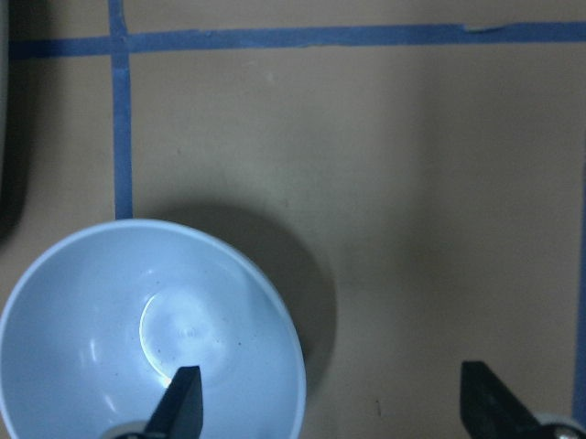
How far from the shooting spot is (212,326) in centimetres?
22.9

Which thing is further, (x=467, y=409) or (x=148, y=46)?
(x=148, y=46)

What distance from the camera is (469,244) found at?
223mm

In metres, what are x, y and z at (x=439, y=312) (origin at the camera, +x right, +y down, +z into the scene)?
(0.077, 0.049, 0.227)

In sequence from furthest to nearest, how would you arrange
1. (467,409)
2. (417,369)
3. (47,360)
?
(417,369), (47,360), (467,409)

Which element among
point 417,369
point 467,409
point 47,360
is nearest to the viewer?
point 467,409

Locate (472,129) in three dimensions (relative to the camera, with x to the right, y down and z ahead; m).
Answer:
(0.091, -0.047, 0.218)

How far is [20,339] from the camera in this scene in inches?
7.99

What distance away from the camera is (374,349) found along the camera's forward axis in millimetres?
232

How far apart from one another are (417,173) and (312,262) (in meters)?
0.073

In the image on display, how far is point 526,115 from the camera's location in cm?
21.5

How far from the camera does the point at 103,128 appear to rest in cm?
23.3

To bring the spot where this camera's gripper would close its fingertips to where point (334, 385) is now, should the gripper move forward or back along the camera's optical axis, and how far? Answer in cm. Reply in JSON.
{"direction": "forward", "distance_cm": 7.4}

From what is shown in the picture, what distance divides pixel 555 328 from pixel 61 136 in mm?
286

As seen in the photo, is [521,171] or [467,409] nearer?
[467,409]

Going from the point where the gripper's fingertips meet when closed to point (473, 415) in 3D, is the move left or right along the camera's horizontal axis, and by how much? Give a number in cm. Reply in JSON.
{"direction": "right", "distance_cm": 3.8}

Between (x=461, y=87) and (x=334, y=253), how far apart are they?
0.353ft

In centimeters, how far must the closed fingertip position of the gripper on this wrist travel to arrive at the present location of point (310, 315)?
7.4

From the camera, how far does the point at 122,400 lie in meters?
0.229

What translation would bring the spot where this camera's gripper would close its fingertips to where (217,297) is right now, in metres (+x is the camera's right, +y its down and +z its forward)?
(-0.053, -0.017, 0.062)

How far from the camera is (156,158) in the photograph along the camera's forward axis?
23.2 cm

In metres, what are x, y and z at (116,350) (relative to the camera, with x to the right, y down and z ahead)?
(-0.097, 0.070, 0.230)

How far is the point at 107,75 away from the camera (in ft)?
0.755

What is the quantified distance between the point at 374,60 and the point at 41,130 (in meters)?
0.185

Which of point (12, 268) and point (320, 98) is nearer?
point (320, 98)

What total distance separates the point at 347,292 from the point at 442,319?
5.3 cm
